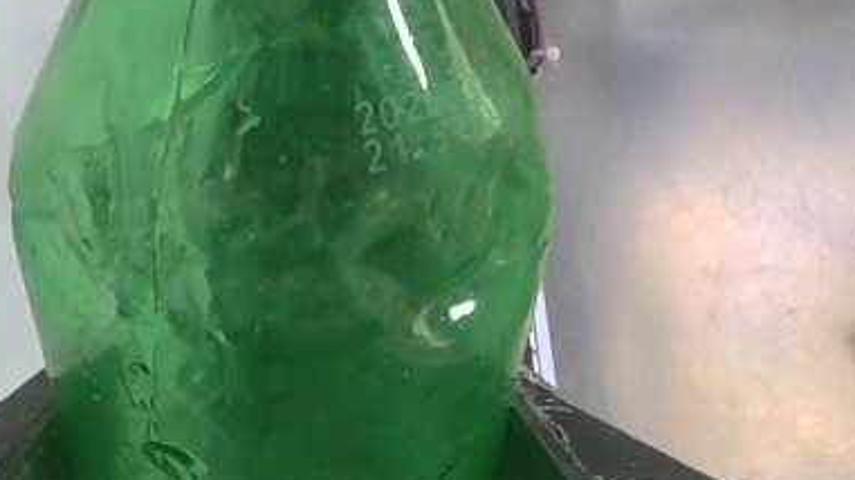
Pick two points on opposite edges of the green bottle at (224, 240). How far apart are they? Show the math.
Physical span ≈ 5.9 cm
Edge pixels: (16, 240), (544, 240)
Span in the image = 544 - 16 = 528 px
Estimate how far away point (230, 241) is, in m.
0.08
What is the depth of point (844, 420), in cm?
40.7
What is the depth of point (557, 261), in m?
0.42
